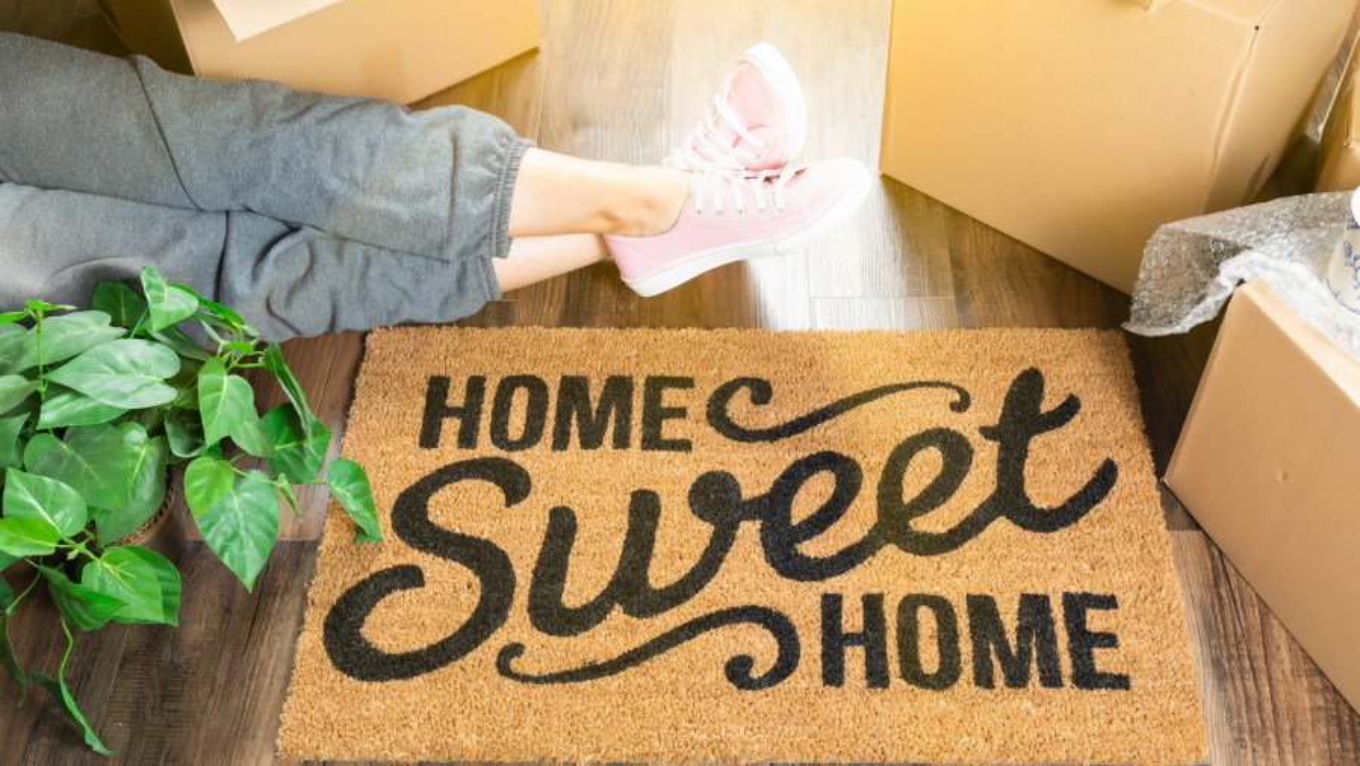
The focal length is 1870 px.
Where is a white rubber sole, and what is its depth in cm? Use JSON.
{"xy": [763, 249], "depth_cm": 181.0}
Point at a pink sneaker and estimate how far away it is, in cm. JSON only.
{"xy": [742, 220], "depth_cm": 178.5}
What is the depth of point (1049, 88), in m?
1.767
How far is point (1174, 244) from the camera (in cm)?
170.1
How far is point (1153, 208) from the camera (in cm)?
178.4
